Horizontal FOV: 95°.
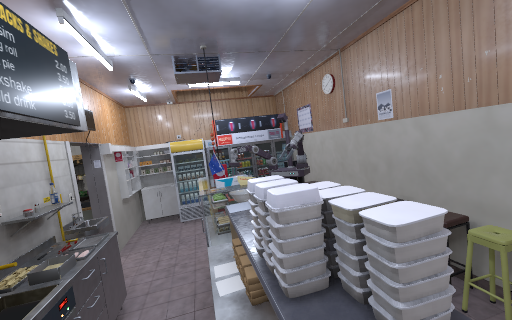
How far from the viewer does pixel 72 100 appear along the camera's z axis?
154.8cm

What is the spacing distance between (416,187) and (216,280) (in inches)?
103.67

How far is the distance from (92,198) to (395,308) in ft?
15.469

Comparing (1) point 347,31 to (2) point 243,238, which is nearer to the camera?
(2) point 243,238

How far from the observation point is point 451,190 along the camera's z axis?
8.011 feet

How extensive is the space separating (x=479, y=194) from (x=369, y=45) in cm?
224.5

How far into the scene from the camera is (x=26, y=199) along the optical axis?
222.2cm

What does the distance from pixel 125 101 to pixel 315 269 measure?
603.8 cm

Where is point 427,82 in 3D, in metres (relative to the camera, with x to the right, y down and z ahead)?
(1.867, -0.844, 2.539)

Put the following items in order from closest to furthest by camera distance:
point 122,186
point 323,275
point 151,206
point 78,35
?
point 323,275, point 78,35, point 122,186, point 151,206

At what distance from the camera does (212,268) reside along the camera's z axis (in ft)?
5.192

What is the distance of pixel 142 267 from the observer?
11.929 feet

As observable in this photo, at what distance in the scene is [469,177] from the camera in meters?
2.262

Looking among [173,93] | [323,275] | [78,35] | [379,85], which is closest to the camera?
[323,275]

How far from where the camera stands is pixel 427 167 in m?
2.662

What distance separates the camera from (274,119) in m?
6.029

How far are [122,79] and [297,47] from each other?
2.948 meters

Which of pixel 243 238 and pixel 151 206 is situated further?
pixel 151 206

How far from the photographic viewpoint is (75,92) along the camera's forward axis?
5.424 feet

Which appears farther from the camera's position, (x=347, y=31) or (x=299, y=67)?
(x=299, y=67)

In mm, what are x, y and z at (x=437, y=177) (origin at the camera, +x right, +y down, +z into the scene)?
(1997, 193, 2566)

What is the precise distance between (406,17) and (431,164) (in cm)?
169.6

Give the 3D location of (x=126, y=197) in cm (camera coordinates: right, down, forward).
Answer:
(-268.8, 77.8, 484.2)
